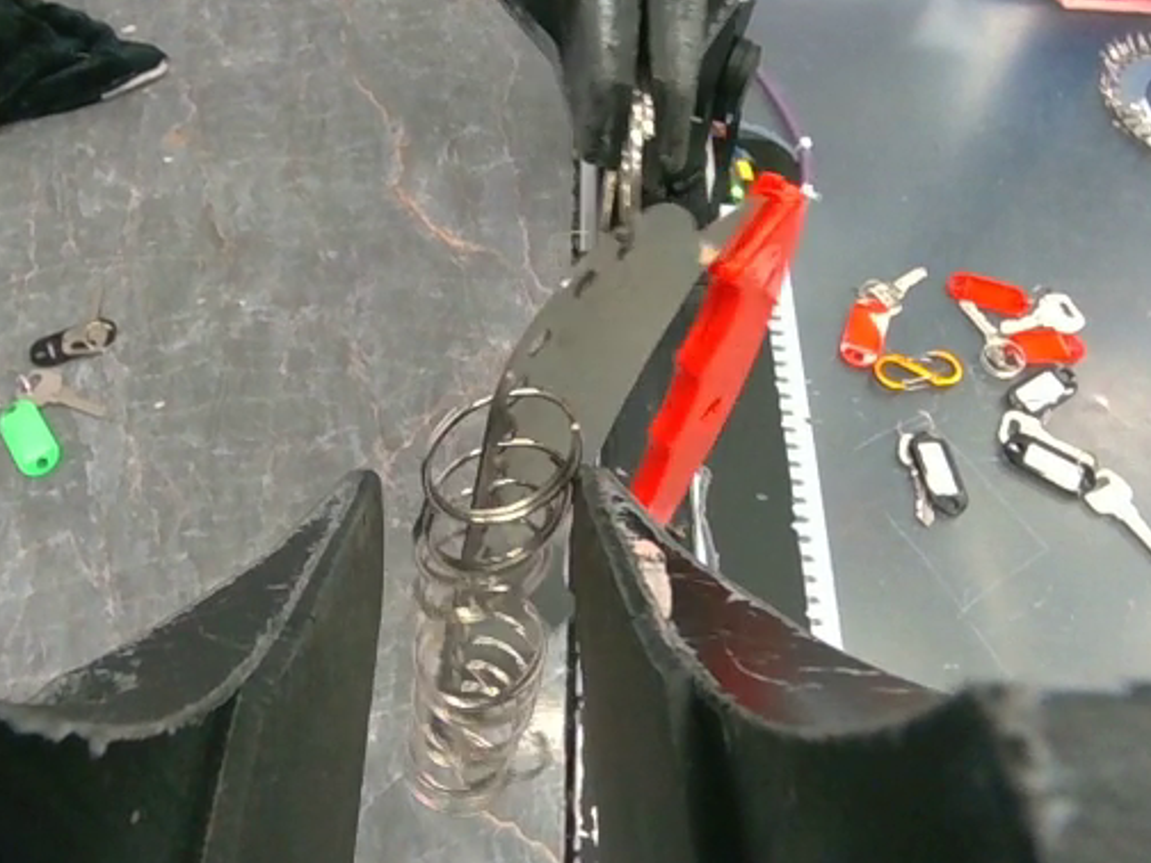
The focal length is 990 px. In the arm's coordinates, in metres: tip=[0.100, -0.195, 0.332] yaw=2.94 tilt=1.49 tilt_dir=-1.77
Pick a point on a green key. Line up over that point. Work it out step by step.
Green key: pixel (30, 439)
Spot straight below the gripper: (478, 842)
Gap right in the picture: about -0.234 m
Gap up in the picture: about 0.193 m
Picture right, in the arm's axes = (cos(yaw), sin(yaw)) = (cos(2.94), sin(2.94)) = (-0.980, 0.200)
Picture up, in the arm's axes = (-sin(yaw), cos(yaw)) = (-0.200, -0.980)
Move = gap right * picture right + gap up * picture up = -0.234 * (-0.980, 0.200) + 0.193 * (-0.200, -0.980) = (0.191, -0.236) m
Target = tip + move = (0.100, -0.195) + (0.191, -0.236) = (0.291, -0.431) m
Length of the move = sqrt(0.191^2 + (-0.236)^2) = 0.304 m
Lined up already (within 0.02 m)? 0.304 >= 0.02, so no
